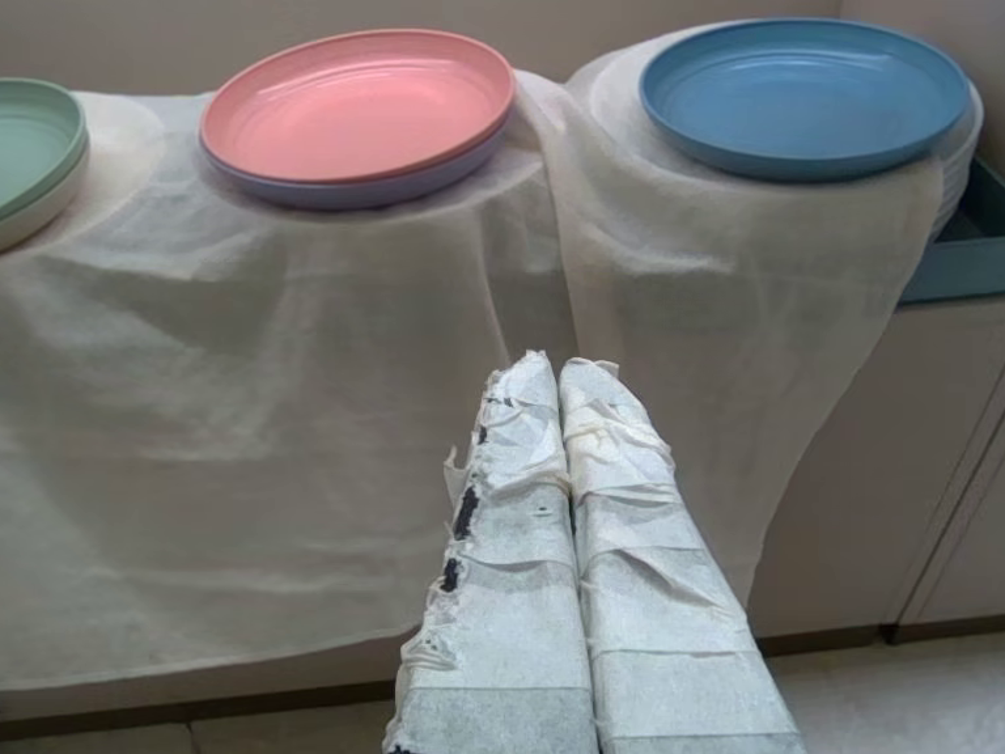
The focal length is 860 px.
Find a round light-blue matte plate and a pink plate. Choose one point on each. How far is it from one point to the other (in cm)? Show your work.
Round light-blue matte plate: pixel (813, 100), depth ≈ 55.3 cm
Pink plate: pixel (370, 104), depth ≈ 56.0 cm
Offset in the image plane ≈ 29.0 cm
Depth offset = 56.0 - 55.3 = 0.7 cm
Distance = √(offset in the image plane² + depth offset²) = √(29.0² + 0.7²) = 29.0 cm
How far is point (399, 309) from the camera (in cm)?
47.4
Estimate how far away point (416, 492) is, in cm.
48.8
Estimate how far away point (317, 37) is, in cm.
71.8
